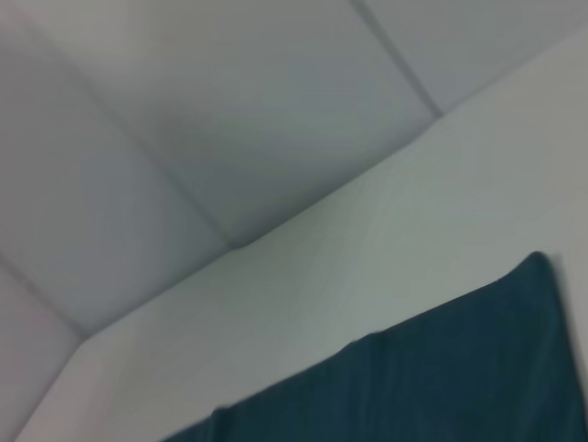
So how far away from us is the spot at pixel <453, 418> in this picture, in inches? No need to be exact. about 17 in
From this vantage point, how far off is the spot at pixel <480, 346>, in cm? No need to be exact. about 47 cm
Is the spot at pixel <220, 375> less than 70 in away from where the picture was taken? yes
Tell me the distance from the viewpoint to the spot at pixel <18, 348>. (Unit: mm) about 1172 mm
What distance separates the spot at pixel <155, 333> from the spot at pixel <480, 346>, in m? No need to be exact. about 0.65 m
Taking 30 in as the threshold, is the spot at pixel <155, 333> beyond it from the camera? yes
